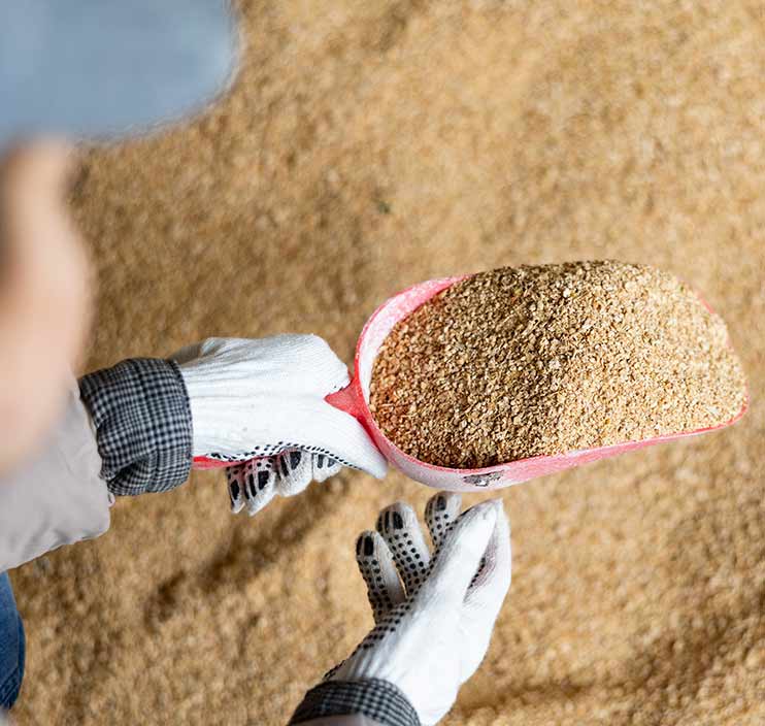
Tell me if the red plastic scoop at (x=441, y=473) would slide into a 7 cm opening without touching the sides. Reply YES or NO. NO
Let's figure out how wide the white knit glove at (x=430, y=599) is. 9.5 cm
What size is the red plastic scoop at (x=441, y=473) along its longest edge? 37.3 cm
For a 20 cm opening, is the pile of soybean meal at (x=553, y=366) narrow enough? Reply YES or NO. YES
Tell me the width of the plaid flannel cuff at (x=140, y=425) in the real world. 8.7 cm
